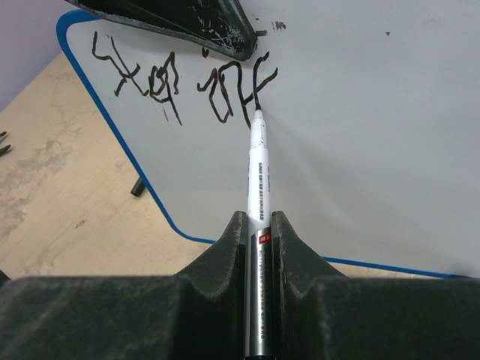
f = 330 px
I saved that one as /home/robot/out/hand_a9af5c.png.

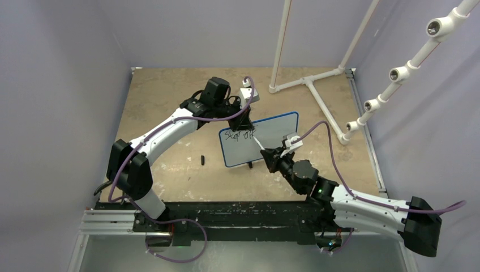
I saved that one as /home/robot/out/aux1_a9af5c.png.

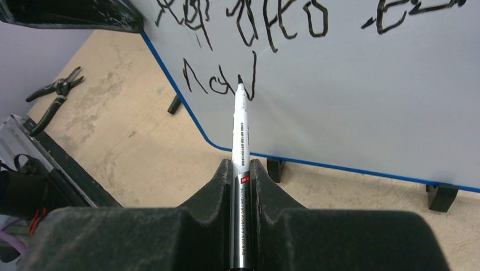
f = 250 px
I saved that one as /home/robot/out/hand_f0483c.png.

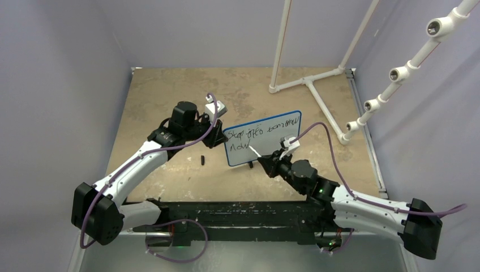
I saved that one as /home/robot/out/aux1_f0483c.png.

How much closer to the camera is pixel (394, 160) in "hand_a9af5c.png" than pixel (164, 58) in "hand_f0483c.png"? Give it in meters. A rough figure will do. 0.03 m
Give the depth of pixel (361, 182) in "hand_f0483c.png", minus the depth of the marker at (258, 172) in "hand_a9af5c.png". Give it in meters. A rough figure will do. 0.10 m
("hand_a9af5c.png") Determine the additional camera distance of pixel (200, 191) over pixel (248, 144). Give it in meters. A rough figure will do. Approximately 0.05 m
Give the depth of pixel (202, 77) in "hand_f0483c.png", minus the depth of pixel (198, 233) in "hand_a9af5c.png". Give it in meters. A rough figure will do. -0.08 m
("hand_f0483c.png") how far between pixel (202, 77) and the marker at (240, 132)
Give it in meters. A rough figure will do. Approximately 0.09 m
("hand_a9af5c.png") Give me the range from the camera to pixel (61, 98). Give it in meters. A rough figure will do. Approximately 0.57 m
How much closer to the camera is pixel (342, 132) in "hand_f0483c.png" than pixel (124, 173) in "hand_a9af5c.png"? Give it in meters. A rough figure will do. 0.23 m
